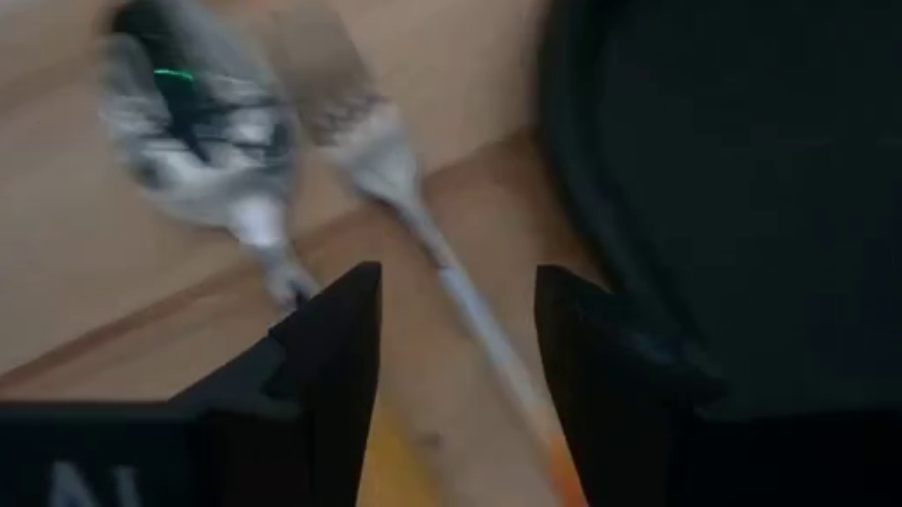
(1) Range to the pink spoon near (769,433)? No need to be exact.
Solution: not found
(2) Estimate the left/right move needed to align the gripper with the spoon near (206,126). No need to be exact.
Solution: left by 6 cm
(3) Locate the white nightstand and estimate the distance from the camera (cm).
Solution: not in this picture
(4) Where in the image can you see the fork?
Solution: (365,135)
